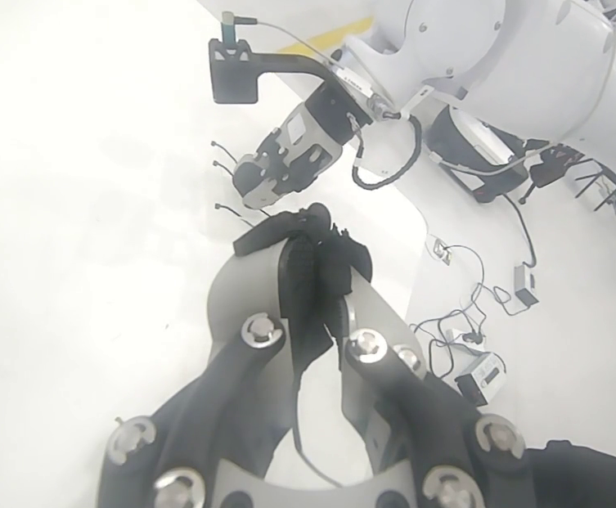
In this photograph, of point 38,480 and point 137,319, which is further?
point 137,319

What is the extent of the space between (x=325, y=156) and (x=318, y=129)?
0.025 m

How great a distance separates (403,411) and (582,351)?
110.91 inches

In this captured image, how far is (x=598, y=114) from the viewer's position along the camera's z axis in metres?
0.281

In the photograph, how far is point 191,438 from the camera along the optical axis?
0.068m

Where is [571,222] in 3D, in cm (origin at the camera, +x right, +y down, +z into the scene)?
(255.5, -30.5, 339.6)

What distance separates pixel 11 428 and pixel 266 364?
246 mm

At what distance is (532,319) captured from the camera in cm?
211.3

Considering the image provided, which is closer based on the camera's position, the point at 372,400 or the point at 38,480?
the point at 372,400

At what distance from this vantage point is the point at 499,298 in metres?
2.020

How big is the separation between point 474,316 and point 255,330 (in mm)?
1960

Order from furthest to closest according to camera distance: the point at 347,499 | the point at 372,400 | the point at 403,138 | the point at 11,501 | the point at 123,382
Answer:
the point at 403,138, the point at 123,382, the point at 11,501, the point at 372,400, the point at 347,499

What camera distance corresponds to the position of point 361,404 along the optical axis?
0.286ft

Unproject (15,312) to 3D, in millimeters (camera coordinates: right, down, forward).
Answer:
(-206, 42, 269)

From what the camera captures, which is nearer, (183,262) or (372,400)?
(372,400)

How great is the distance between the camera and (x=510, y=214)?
107.37 inches

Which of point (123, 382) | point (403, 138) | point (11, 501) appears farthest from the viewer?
point (403, 138)

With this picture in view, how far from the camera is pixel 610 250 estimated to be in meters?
3.590

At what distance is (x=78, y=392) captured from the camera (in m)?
0.265

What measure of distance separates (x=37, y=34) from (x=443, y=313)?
5.540 ft

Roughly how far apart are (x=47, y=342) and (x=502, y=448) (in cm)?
30.2

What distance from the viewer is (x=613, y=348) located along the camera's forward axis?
98.02 inches

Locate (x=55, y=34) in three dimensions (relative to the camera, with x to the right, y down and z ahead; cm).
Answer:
(-27.5, -24.0, 41.1)
